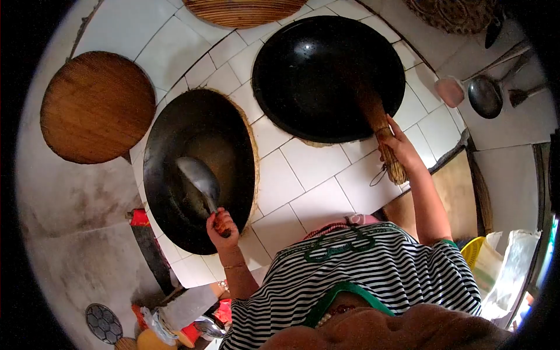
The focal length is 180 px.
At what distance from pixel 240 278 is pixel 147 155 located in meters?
0.712

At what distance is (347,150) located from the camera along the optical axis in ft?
1.561

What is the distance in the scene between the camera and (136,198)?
135.5 cm

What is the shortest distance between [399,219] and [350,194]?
6.54 inches

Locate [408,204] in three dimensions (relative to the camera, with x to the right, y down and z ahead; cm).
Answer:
(33.7, 8.5, 42.4)

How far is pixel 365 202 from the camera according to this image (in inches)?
18.43

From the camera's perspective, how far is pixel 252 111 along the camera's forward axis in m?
0.532

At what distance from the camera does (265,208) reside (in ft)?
1.760

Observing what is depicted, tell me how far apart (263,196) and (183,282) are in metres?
0.675

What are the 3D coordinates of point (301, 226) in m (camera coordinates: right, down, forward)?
(0.036, 0.156, 0.519)

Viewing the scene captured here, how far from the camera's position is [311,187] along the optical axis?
0.502 metres

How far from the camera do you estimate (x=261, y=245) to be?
545 millimetres

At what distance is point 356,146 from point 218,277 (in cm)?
70.3

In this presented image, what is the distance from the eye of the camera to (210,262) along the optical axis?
0.616 meters

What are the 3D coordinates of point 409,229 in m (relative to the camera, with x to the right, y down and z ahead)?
(0.352, 0.161, 0.423)

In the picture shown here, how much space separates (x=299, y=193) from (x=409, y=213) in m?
0.331

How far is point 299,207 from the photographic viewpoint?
51.5cm

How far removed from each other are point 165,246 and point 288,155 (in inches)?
29.50
